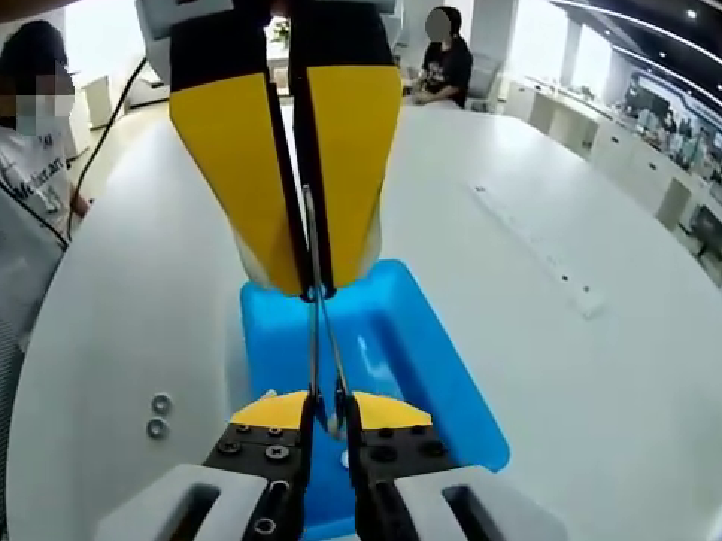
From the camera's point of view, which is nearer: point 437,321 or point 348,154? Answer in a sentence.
Comparing point 437,321 with point 348,154, the nearer to the camera is point 348,154.
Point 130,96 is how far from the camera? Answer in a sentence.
The scene depth at point 130,96 is 304.7 cm.
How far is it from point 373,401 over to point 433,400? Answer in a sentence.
The real-world distance between point 373,401 and point 433,400 is approximately 12.3 cm.
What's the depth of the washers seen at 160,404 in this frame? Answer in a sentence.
In camera coordinates, the washers seen at 160,404 have a depth of 17.7 cm.
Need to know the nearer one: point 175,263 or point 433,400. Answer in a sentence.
In the comparison between point 175,263 and point 433,400, the closer to the camera is point 433,400.
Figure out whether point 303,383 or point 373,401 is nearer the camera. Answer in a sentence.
When point 373,401 and point 303,383 are compared by distance to the camera, the closer is point 373,401.
